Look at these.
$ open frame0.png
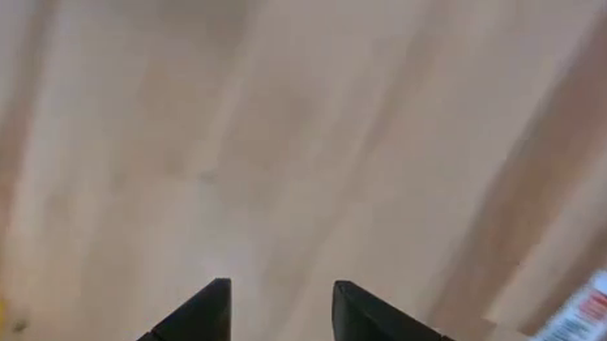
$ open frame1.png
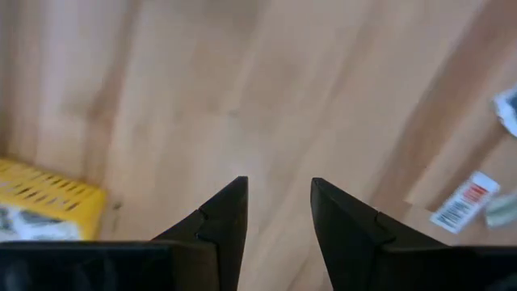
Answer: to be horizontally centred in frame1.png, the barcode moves left.
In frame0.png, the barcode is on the right.
